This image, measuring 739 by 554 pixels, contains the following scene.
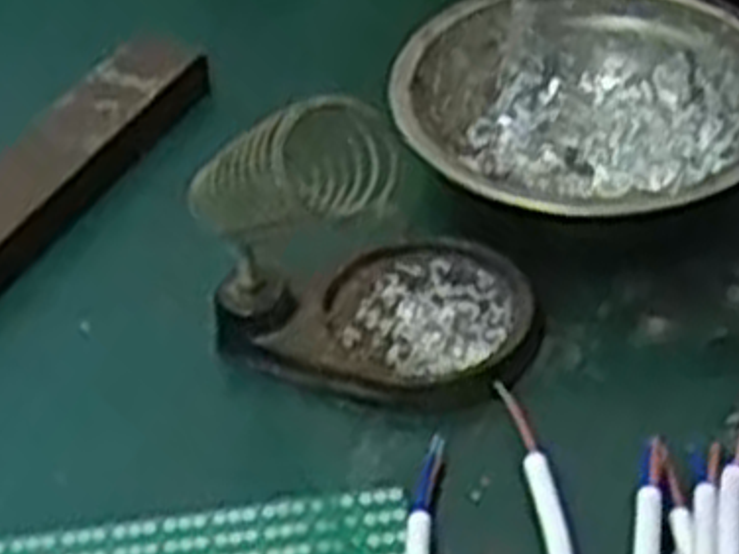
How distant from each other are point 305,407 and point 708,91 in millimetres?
177

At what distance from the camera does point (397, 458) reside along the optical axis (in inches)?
16.33

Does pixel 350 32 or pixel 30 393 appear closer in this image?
pixel 30 393

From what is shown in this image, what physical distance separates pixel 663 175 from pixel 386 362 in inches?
4.32

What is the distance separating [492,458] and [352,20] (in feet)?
0.82

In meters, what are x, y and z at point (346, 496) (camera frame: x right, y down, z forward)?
(-0.006, 0.059, 0.405)

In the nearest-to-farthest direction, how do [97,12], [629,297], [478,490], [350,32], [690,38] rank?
[478,490] → [629,297] → [690,38] → [350,32] → [97,12]

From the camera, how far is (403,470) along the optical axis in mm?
411

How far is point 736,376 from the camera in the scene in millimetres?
433

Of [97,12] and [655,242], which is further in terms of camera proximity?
[97,12]

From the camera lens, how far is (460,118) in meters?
0.51

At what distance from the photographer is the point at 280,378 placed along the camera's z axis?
1.454 feet

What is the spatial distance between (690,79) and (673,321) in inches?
3.98

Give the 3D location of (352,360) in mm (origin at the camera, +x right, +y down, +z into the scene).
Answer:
(-5, 24, 436)

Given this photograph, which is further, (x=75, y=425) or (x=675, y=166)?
(x=675, y=166)

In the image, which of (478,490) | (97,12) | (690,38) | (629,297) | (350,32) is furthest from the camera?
(97,12)

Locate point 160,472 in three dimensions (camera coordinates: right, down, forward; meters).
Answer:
(-0.058, 0.054, 0.421)

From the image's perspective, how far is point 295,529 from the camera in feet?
1.30

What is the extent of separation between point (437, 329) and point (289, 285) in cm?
4.6

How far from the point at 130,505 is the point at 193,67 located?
18.8 cm

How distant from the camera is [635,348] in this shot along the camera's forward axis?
44.3 centimetres

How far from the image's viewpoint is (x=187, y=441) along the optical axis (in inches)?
16.97

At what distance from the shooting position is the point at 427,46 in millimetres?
494
